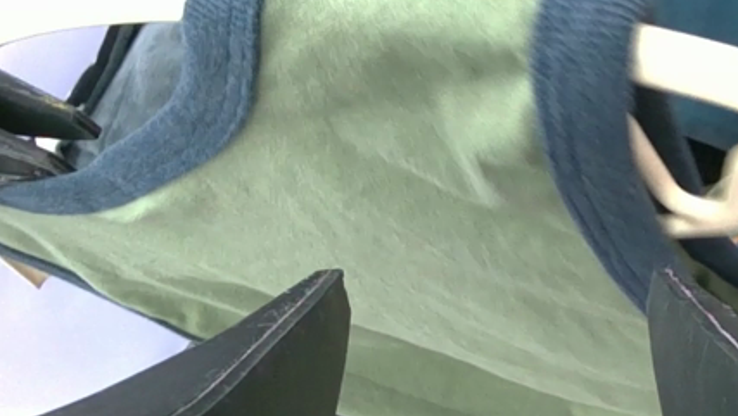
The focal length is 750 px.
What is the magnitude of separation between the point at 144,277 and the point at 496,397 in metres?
0.214

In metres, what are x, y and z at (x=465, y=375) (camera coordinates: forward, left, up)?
(0.425, -0.057, -0.096)

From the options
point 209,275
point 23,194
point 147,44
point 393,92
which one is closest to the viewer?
point 393,92

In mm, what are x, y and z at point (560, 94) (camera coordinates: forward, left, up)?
(128, -34, 20)

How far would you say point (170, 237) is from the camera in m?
0.257

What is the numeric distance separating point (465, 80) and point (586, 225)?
0.038 m

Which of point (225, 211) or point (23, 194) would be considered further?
point (23, 194)

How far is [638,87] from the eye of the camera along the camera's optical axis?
127 millimetres

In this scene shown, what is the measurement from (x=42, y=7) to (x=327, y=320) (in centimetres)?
10.0

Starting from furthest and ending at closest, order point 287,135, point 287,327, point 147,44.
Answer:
point 147,44, point 287,135, point 287,327

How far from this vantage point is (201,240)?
25.1cm

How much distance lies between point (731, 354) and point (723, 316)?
0.016 metres

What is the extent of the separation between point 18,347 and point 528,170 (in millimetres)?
800

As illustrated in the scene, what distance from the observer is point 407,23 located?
0.138m

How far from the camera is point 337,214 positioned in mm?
200

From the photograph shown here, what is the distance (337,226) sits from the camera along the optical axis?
0.675 feet

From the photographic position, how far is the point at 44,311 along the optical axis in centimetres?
82.3

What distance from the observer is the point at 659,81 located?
0.121 m

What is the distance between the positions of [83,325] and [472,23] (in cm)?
79.4

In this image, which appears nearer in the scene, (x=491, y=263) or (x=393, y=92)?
(x=393, y=92)

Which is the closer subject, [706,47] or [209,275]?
[706,47]

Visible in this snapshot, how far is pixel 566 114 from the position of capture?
0.130 meters

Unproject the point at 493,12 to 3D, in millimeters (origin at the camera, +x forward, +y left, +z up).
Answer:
(130, -22, 35)
